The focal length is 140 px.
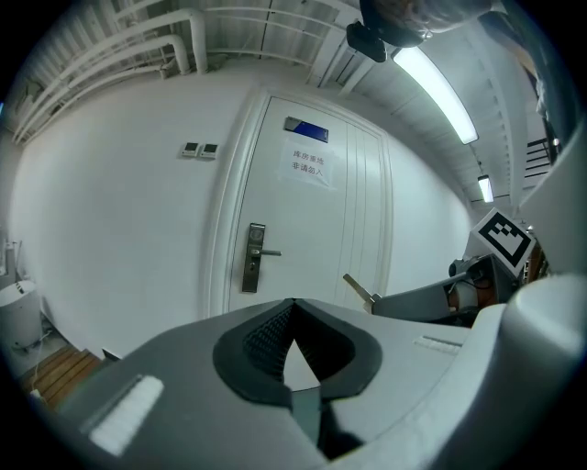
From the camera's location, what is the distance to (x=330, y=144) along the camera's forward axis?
0.793m

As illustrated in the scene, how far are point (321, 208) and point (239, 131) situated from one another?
623 mm

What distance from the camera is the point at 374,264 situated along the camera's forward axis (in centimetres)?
84.6

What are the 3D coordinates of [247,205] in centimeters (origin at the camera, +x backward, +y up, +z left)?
(-64.8, 13.8, 22.2)

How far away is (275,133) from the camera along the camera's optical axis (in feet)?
2.295

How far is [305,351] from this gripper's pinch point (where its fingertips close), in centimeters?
4.2

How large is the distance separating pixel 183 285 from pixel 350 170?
115.5 cm

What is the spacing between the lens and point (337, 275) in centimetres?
76.3

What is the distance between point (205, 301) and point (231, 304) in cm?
12.4

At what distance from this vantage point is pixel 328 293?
74.5cm

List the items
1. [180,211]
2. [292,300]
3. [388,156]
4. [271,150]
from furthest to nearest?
[388,156], [271,150], [180,211], [292,300]

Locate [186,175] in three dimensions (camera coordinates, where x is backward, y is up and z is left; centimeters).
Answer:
(-56.6, 29.0, 53.1)

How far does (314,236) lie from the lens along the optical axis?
733 mm

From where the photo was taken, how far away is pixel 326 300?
740mm

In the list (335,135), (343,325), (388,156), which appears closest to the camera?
(343,325)

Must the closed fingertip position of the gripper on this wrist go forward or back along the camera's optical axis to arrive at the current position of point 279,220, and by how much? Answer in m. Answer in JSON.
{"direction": "forward", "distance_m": 0.576}

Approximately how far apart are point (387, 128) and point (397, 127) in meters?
0.241

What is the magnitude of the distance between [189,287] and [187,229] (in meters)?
0.277

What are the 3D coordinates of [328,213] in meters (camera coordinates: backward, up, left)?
(-0.764, 0.113, -0.204)

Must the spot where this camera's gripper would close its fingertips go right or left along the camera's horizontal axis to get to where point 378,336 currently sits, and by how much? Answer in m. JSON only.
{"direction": "right", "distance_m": 0.032}

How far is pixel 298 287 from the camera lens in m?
0.699

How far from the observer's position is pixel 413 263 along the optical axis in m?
0.942

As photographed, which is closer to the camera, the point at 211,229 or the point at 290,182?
the point at 211,229

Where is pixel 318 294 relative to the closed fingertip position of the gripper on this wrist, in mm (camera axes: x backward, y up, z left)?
(-618, -285, -136)

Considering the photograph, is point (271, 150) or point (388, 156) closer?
point (271, 150)

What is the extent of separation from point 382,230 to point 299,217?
0.624m

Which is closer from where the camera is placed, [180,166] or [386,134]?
[180,166]
